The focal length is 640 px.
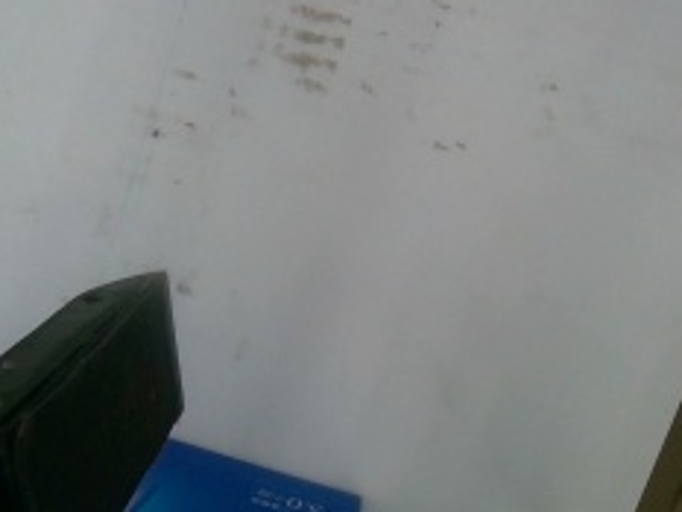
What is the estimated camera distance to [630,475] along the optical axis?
1.048ft

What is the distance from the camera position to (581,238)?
0.309 m

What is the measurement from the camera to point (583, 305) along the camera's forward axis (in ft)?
1.024

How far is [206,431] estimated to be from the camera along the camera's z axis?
1.062 ft

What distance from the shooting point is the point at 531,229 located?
31.0 centimetres

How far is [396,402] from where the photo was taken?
31.9 cm

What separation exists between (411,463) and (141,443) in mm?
256

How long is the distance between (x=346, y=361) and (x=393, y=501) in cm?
7.7

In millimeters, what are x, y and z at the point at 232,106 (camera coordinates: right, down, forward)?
(-51, -72, 311)

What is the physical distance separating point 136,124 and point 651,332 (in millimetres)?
276

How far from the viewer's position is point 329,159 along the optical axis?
1.021 ft

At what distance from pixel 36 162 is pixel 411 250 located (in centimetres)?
18.5

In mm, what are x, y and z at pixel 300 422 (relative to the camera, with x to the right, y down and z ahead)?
(-20, 84, 322)

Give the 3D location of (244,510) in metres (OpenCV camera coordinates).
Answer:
(-0.041, 0.111, 0.279)

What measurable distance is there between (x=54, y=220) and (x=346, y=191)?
0.467 feet

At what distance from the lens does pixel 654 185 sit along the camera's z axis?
306mm

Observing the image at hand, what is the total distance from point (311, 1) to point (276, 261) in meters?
0.126

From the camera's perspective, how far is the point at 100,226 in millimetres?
318
